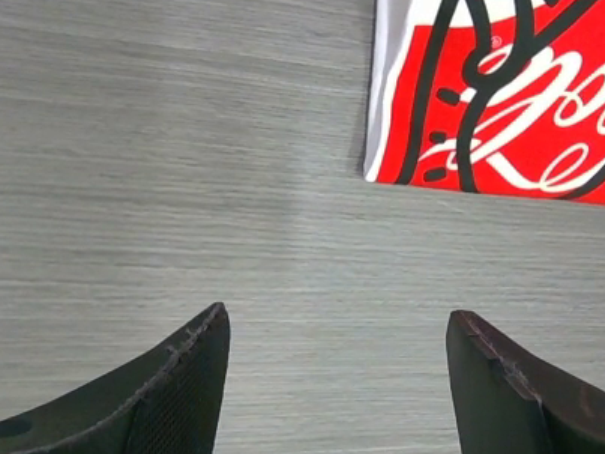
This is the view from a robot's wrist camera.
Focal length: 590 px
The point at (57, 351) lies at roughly 11.3 inches from the camera.
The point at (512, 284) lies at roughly 12.8 inches from the camera.
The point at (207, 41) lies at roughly 10.8 inches from the camera.
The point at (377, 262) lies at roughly 12.1 inches from the camera.
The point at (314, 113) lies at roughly 11.4 inches from the camera.
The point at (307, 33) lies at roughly 11.1 inches from the camera.
